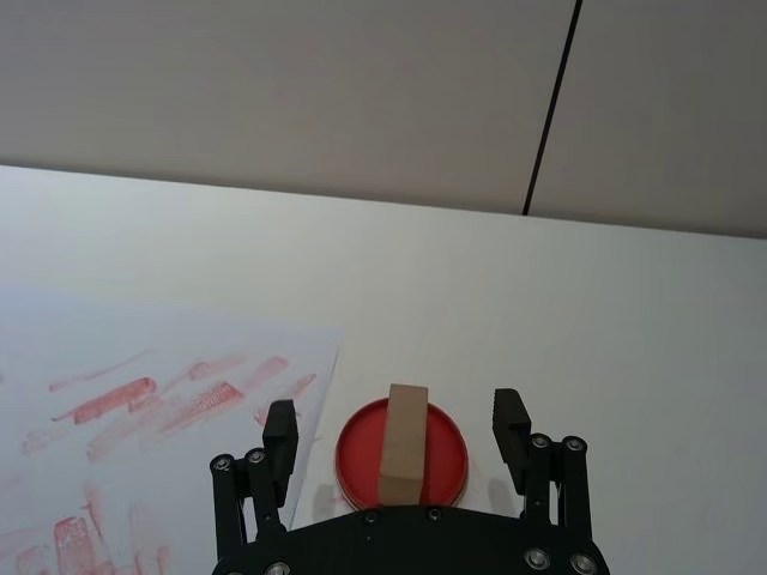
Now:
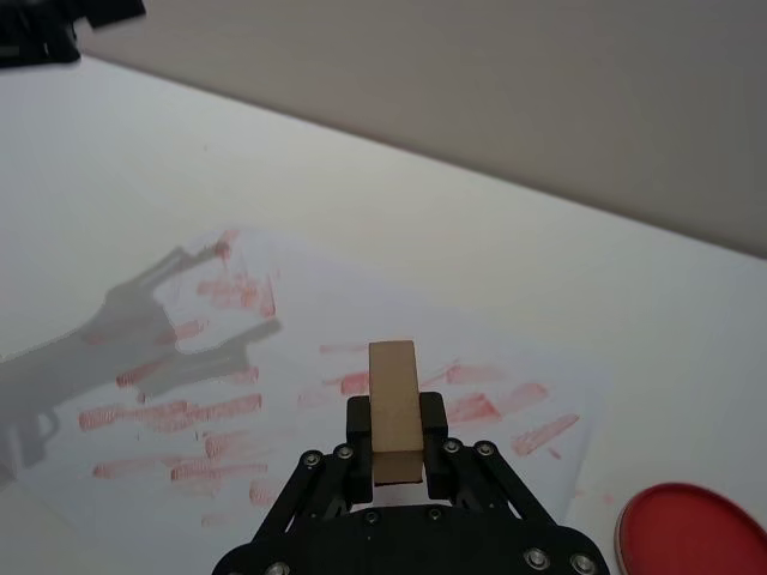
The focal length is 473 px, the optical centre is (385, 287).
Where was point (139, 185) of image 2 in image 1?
out of view
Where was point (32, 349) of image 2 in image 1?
out of view
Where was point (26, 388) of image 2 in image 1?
out of view
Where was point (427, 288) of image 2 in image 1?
[160, 301]
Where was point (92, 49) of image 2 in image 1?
out of view
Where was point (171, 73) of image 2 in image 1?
out of view
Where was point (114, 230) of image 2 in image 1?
out of view
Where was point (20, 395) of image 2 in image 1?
out of view
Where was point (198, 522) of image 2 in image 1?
out of view
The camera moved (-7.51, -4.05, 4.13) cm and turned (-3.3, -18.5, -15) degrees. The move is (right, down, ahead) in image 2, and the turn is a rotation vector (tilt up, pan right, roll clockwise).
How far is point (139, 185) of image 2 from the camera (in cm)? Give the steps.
Match in image 1: out of view, so can't triangulate
Depth by eye ≈ 42.6 cm
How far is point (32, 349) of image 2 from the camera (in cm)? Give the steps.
Match in image 1: out of view, so can't triangulate
Depth by eye ≈ 32.1 cm
